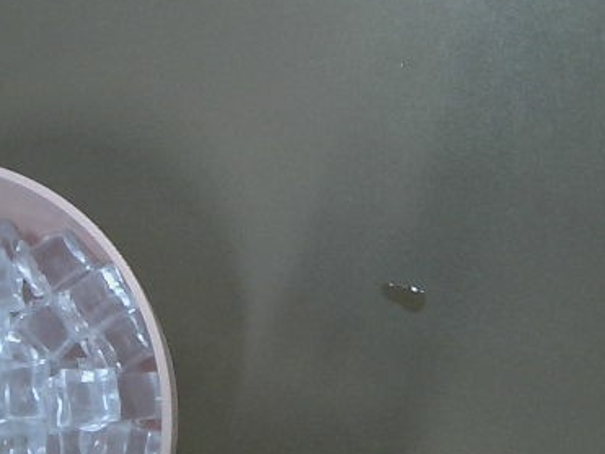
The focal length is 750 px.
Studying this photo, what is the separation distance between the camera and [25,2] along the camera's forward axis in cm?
40.8

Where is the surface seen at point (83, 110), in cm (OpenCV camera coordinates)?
(-11.2, -6.0, 39.2)

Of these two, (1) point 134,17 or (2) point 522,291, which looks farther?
(1) point 134,17

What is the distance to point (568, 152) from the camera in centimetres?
36.0

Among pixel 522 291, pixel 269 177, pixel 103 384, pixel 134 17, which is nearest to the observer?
pixel 103 384

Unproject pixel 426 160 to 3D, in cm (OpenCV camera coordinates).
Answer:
(6.0, -3.2, 36.7)

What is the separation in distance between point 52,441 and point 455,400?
0.576ft

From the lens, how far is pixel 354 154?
14.62 inches

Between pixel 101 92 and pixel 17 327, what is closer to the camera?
pixel 17 327

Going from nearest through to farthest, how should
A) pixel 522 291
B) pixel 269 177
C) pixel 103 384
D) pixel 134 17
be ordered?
pixel 103 384 → pixel 522 291 → pixel 269 177 → pixel 134 17

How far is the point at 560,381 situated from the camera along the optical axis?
1.111 feet

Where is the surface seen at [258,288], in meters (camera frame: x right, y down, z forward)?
(-0.021, 0.030, 0.362)

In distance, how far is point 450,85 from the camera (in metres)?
0.374

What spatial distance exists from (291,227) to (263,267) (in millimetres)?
23

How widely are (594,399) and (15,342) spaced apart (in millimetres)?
253

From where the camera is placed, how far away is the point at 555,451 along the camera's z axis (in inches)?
13.08

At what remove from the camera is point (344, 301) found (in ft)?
1.170

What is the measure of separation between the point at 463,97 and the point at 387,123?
0.039 metres

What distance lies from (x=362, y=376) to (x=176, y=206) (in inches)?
4.86

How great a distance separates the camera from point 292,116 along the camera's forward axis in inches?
14.92

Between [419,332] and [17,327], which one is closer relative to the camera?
[17,327]

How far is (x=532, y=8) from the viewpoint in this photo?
37.8 centimetres

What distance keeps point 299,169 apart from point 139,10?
12.1 centimetres
